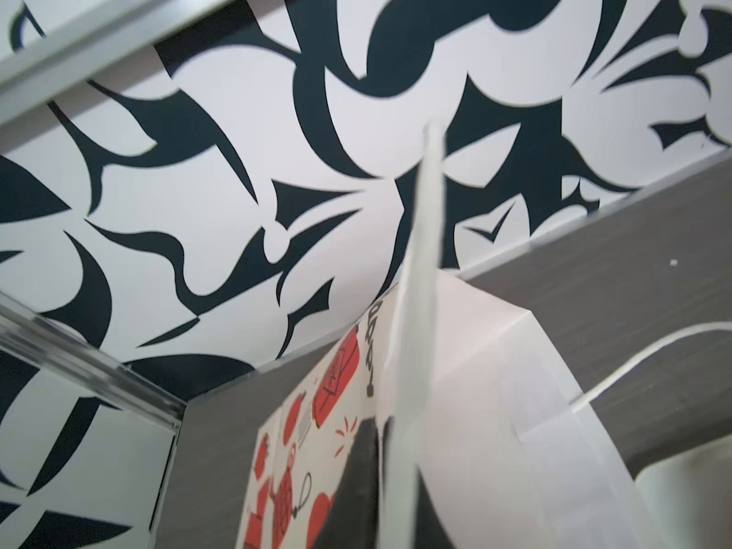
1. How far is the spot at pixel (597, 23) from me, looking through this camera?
32.7 cm
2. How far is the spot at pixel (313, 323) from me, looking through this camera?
51.1 cm
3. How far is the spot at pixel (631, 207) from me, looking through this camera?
43.7 cm
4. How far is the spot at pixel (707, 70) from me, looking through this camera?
38.2 cm
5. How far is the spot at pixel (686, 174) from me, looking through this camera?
44.5 cm
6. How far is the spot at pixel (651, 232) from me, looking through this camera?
39.9 cm
